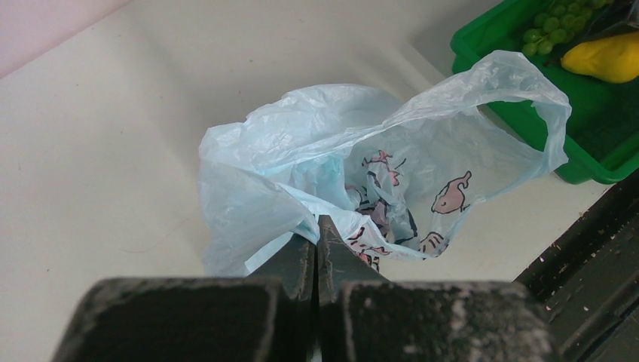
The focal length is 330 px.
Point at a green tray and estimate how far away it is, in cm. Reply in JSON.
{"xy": [602, 137], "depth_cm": 41.1}
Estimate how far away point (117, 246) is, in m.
0.414
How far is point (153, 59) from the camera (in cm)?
51.1
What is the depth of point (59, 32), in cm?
52.9
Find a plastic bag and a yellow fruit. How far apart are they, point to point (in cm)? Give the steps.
Plastic bag: at (358, 157), depth ≈ 38.6 cm
Yellow fruit: at (604, 58), depth ≈ 40.1 cm
Offset in the image plane ≈ 33.4 cm
Depth offset = 40.1 - 38.6 = 1.5 cm
Total distance = √(offset in the image plane² + depth offset²) = √(33.4² + 1.5²) = 33.4 cm
